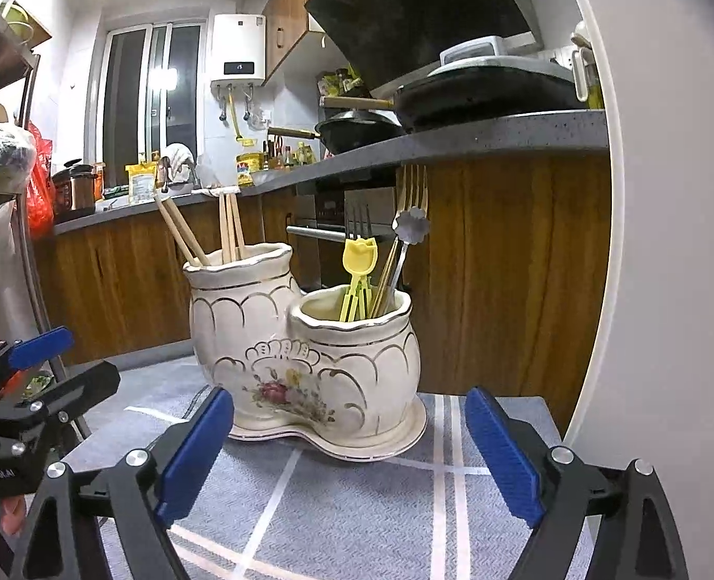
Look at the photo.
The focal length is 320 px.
How far is the point at (307,491) from me, looking through this camera? In inches, please.
7.5

farther from camera: the point at (187,123) than the point at (301,519)? True or false?
True

How far into the scene is the point at (284,229), counting from the camera? In inches, please.
48.0

What's the spatial distance between the point at (284,229) and the point at (338,274)? In inches, please.
18.3

If I'm looking through this camera, how far away is the point at (508,556)? In inches, please.
4.8

Along the viewing direction, how far away is the point at (300,295)? In inches, please.
9.1

how far is it the point at (187,123) to the point at (301,519)
In inches, please.
90.9

From this vantage point, how far off is the point at (338,274)? In inches, please.
34.2

